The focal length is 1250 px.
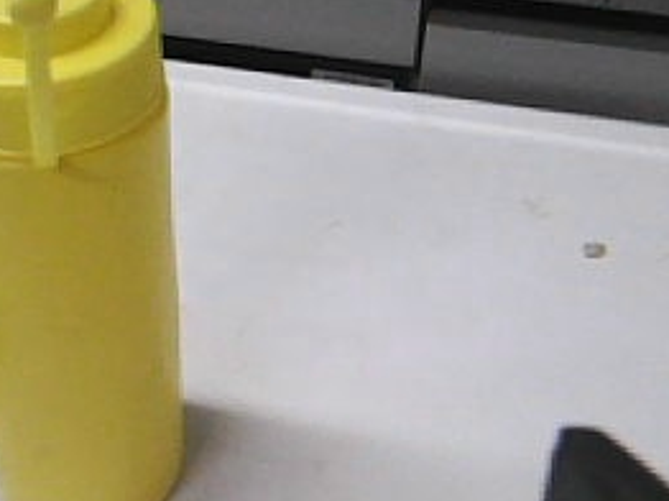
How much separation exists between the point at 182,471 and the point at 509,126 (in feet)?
0.77

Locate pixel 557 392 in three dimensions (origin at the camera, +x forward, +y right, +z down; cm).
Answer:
(43.8, 7.5, 4.8)

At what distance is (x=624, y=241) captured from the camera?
1.640 feet

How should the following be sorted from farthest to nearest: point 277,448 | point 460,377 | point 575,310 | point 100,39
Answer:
point 575,310 → point 460,377 → point 277,448 → point 100,39

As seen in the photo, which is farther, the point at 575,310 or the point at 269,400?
the point at 575,310

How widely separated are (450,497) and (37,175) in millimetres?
181

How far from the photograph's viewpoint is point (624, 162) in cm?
53.9

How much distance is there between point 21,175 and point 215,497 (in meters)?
0.15

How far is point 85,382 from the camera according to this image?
33.2 cm

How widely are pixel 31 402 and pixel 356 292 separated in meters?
0.16

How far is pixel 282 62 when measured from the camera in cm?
59.1

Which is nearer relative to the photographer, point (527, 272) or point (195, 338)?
point (195, 338)

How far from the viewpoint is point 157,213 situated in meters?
0.31

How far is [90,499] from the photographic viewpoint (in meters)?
0.36

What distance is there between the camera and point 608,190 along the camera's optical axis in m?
0.53

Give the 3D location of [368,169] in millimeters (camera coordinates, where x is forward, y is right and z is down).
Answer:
(530, 14, -34)

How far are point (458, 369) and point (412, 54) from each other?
0.18m

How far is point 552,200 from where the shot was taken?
1.699ft

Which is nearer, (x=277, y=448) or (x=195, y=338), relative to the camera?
(x=277, y=448)

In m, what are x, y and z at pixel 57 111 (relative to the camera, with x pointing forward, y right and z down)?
(0.278, -0.062, -0.031)

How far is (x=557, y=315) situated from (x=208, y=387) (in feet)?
0.43

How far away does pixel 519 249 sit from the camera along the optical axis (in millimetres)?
495

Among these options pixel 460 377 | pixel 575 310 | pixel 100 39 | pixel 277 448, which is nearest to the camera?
pixel 100 39
